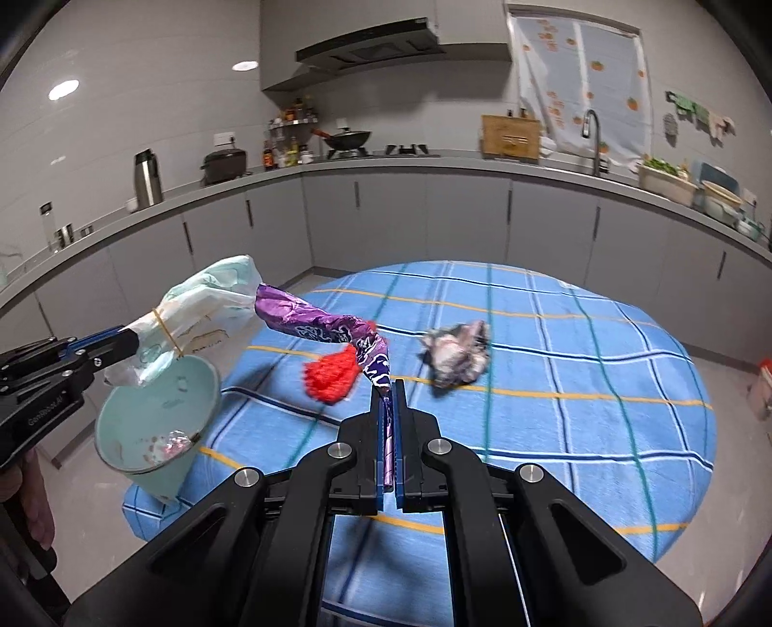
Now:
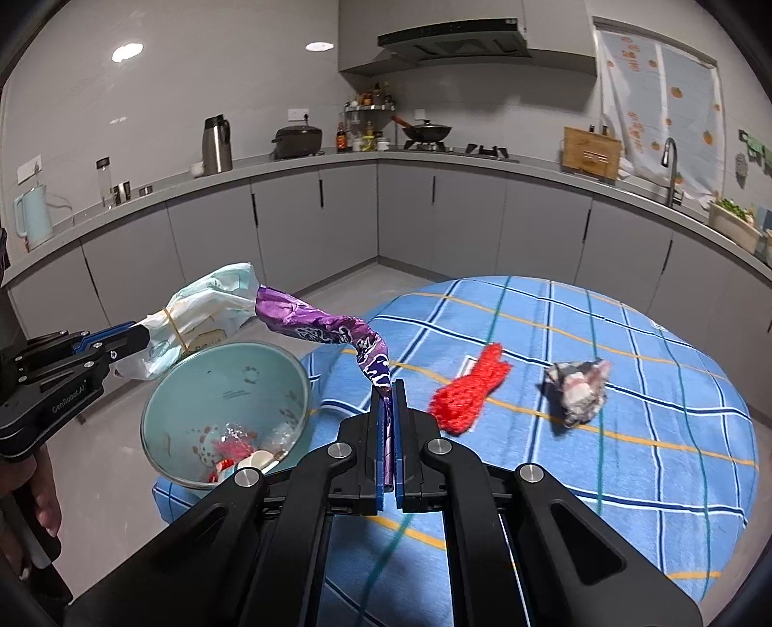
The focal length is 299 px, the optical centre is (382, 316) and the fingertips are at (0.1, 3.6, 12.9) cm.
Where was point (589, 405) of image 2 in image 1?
[460, 364]
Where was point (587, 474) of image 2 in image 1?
[470, 431]
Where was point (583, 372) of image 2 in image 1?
[454, 334]
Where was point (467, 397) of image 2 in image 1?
[334, 369]
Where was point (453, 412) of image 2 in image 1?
[322, 383]
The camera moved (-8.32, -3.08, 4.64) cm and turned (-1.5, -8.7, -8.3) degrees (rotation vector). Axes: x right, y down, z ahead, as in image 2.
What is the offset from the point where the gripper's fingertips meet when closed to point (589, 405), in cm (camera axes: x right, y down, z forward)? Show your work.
In image 1: (460, 364)
Lens distortion: too large to triangulate
Estimated depth: about 21.6 cm
Right of the camera: about 19.0 cm
Down from the camera: about 8.2 cm
Offset = (right, down, depth) - fingertips = (19.0, 8.2, 21.6) - (0.1, 3.6, 12.9) = (18.9, 4.6, 8.7) cm
Between the fingers? no
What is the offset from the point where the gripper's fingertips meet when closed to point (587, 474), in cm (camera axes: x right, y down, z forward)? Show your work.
In image 1: (470, 431)
Lens distortion: too large to triangulate
Estimated depth: about 19.3 cm
Right of the camera: about 18.6 cm
Down from the camera: about 14.4 cm
Offset = (right, down, depth) - fingertips = (18.6, 14.4, 19.3) - (0.1, 3.6, 12.9) = (18.5, 10.8, 6.4) cm
Between the fingers? no
